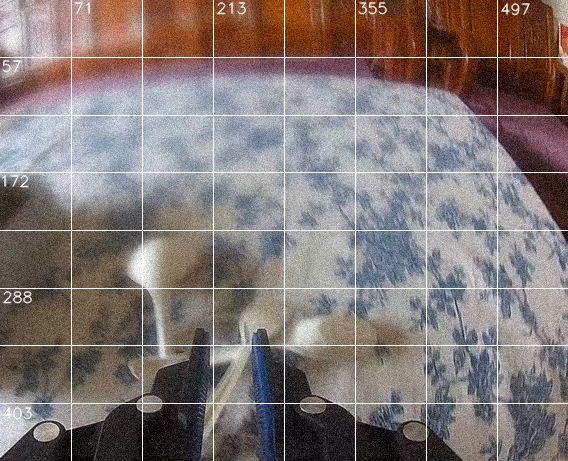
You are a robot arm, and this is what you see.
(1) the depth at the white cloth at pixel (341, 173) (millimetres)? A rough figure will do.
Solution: 345 mm
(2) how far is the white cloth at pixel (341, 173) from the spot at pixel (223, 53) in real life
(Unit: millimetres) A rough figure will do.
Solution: 1065 mm
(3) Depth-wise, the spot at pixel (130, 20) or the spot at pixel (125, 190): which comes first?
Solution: the spot at pixel (125, 190)
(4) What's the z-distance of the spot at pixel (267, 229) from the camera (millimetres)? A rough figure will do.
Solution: 282 mm
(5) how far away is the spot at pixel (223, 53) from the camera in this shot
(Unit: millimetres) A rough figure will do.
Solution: 1159 mm
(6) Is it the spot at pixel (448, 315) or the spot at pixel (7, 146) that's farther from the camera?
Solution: the spot at pixel (7, 146)
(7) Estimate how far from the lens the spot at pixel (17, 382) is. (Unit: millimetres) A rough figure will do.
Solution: 163 mm
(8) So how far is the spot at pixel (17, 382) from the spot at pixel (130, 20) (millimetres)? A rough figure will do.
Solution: 1429 mm
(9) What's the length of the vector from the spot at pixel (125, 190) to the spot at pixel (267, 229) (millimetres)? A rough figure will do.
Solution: 167 mm
